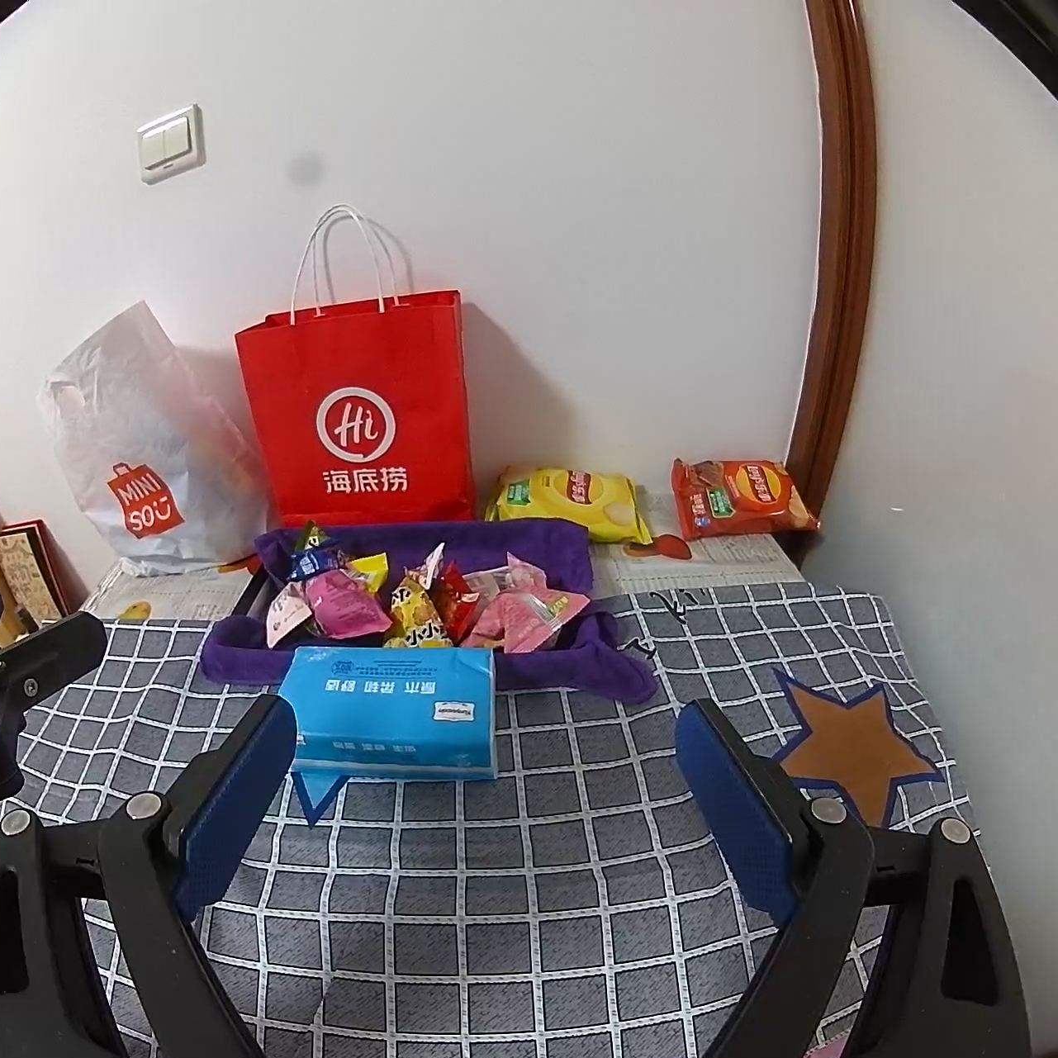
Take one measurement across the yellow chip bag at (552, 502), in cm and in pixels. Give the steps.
Real size ≈ 16.7 cm
Edges: (496, 497), (638, 511)
Size in the image = √((638 - 496)² + (511 - 497)²) = 143 px
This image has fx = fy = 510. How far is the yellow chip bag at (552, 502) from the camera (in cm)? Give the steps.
Depth = focal length · real size / size in the image = 510 · 16.7 / 143 = 59.6 cm
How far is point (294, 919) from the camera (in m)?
0.240
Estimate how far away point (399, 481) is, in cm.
53.8
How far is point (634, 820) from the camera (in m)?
0.303
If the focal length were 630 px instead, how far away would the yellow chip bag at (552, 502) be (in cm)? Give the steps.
Depth = focal length · real size / size in the image = 630 · 16.7 / 143 = 73.6 cm
